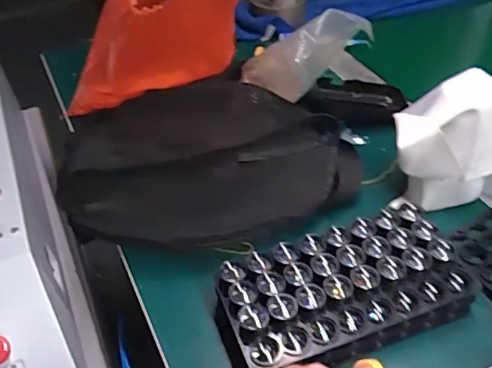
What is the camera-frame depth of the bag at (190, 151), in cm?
54.0
